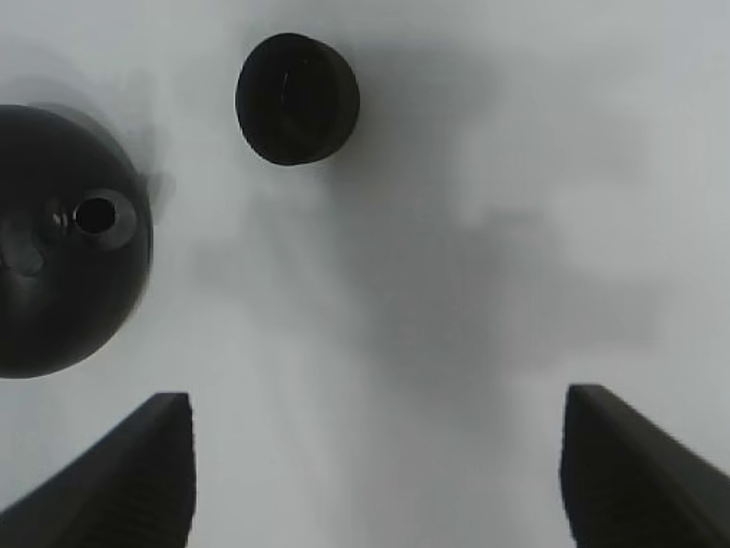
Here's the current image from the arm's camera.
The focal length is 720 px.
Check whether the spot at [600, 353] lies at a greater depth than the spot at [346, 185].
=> Nope.
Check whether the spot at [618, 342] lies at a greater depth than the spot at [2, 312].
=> Nope.
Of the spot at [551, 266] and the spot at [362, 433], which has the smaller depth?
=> The spot at [551, 266].
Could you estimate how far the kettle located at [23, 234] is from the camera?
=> 28.8 cm.
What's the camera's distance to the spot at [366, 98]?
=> 29.2 cm.
